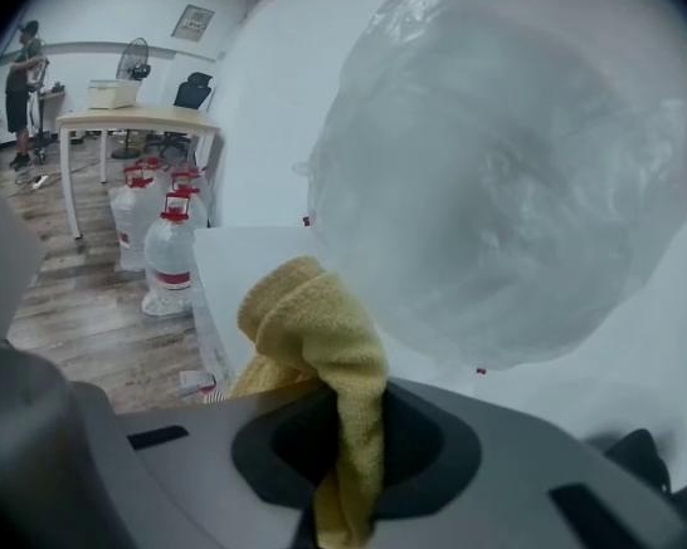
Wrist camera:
Could you tell me how far apart the cloth at (x=318, y=343) and the surface at (x=278, y=190) really are? Round it. Spell it out.

sixty-one centimetres

Which one is more distant from the lens: the surface at (x=512, y=373) or the cloth at (x=318, y=343)?

the surface at (x=512, y=373)

How far into the scene is the surface at (x=476, y=449), counting from the camera? Round it. Spell it out.

four centimetres

